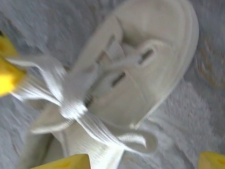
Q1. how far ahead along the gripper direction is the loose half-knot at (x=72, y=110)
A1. ~5.9cm.

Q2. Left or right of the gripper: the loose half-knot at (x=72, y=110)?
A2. Left.

